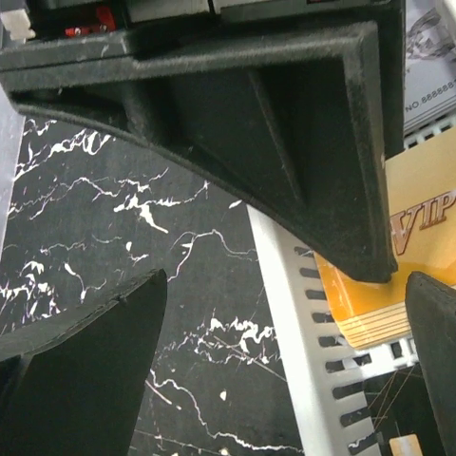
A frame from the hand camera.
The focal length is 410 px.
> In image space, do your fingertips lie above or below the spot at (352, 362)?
above
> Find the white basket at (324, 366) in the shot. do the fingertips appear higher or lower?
higher
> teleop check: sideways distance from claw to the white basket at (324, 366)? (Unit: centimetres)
right by 1.5 centimetres
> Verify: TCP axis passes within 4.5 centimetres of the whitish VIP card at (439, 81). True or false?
false
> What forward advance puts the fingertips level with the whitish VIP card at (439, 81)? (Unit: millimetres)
79 millimetres
